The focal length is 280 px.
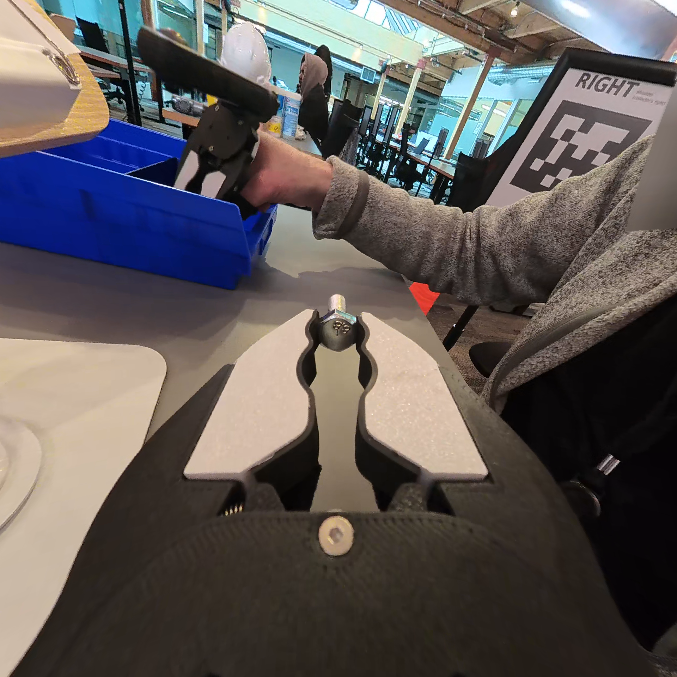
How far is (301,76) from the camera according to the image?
85.74 inches

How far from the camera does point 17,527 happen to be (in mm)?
136

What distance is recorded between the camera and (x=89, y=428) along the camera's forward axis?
0.178 meters

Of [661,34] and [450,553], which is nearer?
[450,553]

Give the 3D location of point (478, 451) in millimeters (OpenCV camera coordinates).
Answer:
(33, 27, 67)

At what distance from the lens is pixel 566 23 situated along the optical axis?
319.3 centimetres

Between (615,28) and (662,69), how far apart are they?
15.490ft

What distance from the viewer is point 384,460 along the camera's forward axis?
67 millimetres

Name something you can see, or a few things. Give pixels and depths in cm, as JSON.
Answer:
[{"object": "grey table", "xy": [146, 304], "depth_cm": 28.0}, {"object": "silver hex bolt", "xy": [336, 328], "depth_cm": 11.8}, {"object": "blue bin", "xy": [121, 219], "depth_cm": 27.2}, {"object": "grey sleeve", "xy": [458, 238], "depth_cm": 38.6}, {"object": "white mat", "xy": [66, 395], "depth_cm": 18.9}]

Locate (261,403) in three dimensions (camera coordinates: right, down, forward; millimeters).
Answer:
(-22, 18, 79)

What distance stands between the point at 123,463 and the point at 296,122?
1.921m

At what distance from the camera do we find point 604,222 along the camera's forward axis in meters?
0.289

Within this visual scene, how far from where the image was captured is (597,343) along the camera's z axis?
261 mm

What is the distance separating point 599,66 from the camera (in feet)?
1.635

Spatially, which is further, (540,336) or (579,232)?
(579,232)

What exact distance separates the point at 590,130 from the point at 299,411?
0.769 m

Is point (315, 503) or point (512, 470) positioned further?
point (315, 503)

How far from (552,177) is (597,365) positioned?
514 millimetres
